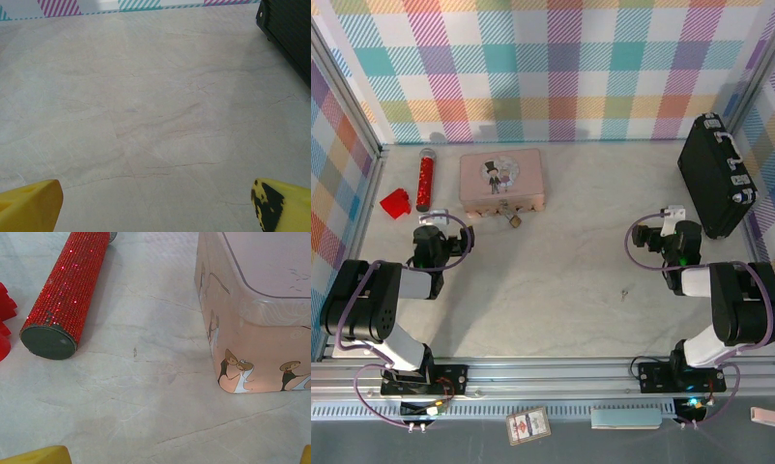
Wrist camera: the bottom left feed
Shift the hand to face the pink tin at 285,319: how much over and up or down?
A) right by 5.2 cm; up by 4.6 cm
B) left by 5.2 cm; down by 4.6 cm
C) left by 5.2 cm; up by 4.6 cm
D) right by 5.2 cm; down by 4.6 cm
A)
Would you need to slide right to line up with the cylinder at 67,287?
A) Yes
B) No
B)
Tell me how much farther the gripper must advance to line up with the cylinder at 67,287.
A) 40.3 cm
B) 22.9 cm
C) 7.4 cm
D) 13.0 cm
D)
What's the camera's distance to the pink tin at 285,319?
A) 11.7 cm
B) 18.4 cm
A)
